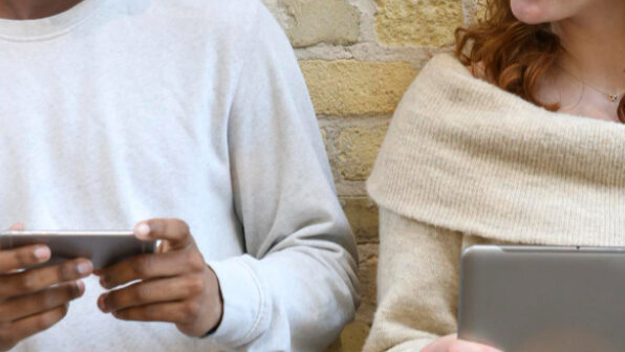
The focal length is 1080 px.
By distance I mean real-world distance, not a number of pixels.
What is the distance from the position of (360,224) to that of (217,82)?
32 centimetres

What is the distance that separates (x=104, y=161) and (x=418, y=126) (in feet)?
1.28

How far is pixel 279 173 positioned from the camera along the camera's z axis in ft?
4.50

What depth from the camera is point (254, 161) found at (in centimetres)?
138

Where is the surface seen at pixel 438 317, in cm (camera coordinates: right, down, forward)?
(15, 17, 130)

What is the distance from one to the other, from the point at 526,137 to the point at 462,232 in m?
0.14

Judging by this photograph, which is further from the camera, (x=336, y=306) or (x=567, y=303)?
(x=336, y=306)

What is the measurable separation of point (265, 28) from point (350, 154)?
24 cm

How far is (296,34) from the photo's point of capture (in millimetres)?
1512

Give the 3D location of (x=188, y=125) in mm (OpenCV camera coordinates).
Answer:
(-154, -63, 1347)

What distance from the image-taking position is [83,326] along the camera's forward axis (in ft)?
4.31

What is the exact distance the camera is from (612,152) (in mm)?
1250

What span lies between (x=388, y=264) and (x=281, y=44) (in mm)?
318

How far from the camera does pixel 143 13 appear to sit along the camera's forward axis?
54.5 inches

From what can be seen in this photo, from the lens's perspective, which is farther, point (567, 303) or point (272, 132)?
point (272, 132)

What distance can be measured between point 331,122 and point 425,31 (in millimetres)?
182

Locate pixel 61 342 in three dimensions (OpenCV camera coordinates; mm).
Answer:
(-302, 200, 1310)

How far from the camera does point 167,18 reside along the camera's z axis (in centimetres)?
138

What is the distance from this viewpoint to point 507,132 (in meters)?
1.28

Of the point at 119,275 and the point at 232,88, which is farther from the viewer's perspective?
the point at 232,88

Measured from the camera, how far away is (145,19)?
4.53 ft
